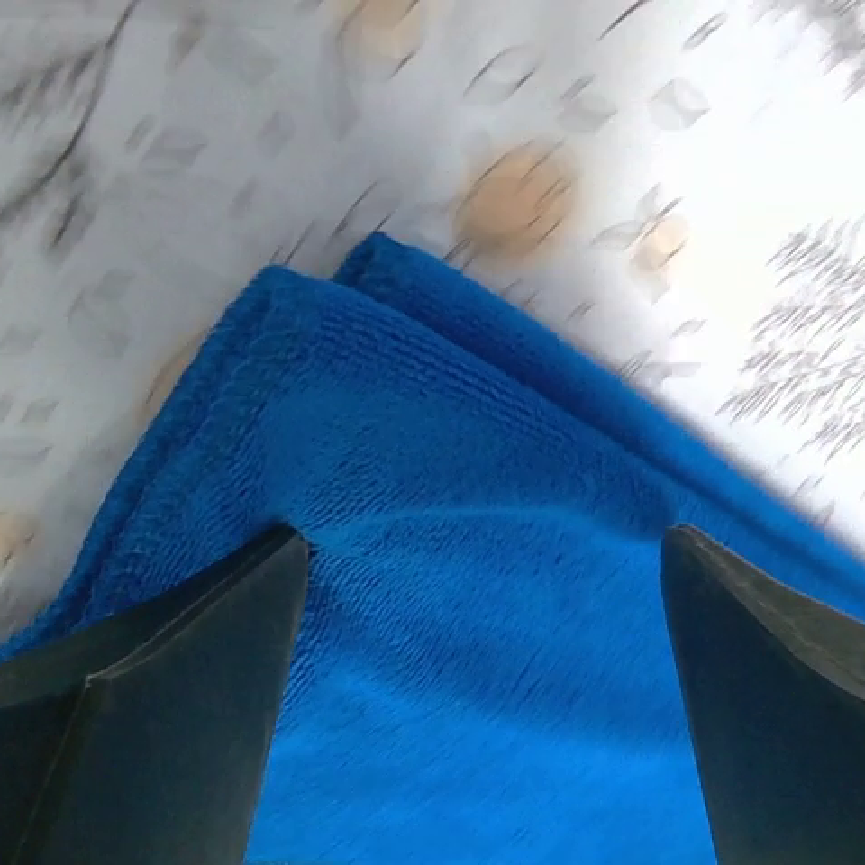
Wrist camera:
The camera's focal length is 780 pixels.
Operator: Approach-axis distance from fingertips to the blue towel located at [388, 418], please. Report lengths in cm.
Robot: 0.7
Operator: What's the sideways correction so the jaws line up with the blue towel? Report lengths in cm. Use signs: + is right.
Robot: -1.6
